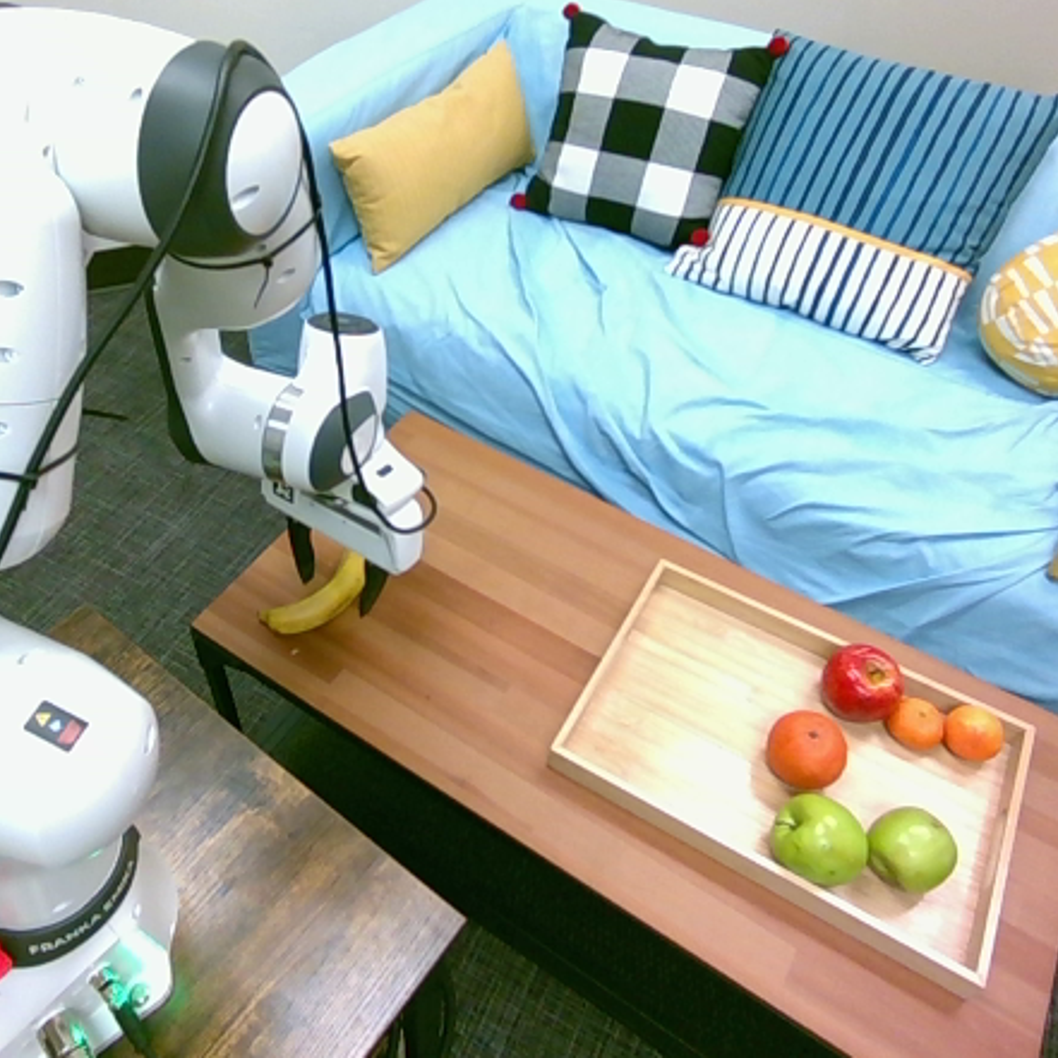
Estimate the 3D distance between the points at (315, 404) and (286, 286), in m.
0.205
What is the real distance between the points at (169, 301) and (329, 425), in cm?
18.0
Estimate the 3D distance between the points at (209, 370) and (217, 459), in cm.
10.0
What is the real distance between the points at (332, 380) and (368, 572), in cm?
26.3
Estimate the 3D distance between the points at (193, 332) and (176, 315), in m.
0.018
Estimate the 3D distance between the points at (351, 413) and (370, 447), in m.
0.052
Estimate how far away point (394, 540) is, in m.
0.982
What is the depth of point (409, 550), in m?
0.997
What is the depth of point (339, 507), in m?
1.025
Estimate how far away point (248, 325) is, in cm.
69.8
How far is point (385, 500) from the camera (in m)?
0.952
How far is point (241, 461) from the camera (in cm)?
87.7
